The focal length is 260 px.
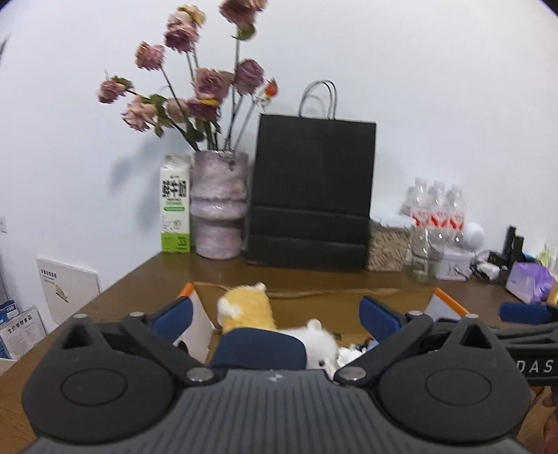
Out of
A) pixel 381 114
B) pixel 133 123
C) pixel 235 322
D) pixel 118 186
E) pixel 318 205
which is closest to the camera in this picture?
pixel 235 322

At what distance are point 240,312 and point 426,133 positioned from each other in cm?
64.6

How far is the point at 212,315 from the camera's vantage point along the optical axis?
31.0 centimetres

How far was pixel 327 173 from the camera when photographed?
1.714 ft

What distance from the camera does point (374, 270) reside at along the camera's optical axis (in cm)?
56.9

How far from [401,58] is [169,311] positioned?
2.524ft

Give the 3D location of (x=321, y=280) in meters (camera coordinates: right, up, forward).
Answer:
(0.090, -0.095, 0.518)

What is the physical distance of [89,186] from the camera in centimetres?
69.1

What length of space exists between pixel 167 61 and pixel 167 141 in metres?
0.251

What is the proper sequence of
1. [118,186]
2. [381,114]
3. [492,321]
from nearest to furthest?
1. [492,321]
2. [381,114]
3. [118,186]

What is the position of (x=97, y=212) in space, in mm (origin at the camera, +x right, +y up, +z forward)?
(-591, 71, 709)

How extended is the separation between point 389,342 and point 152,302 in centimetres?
39.0

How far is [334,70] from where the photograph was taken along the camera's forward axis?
22.11 inches

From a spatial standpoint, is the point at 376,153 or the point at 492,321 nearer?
the point at 492,321

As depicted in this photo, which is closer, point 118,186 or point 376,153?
point 376,153

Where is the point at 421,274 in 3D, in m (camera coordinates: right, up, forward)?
(0.330, -0.092, 0.523)

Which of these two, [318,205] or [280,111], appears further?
[280,111]

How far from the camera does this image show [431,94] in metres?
0.547

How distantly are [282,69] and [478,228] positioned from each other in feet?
2.225

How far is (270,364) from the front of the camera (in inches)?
6.41

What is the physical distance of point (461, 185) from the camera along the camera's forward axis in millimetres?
598

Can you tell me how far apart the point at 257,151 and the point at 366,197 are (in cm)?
24.7

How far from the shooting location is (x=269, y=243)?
0.561 meters
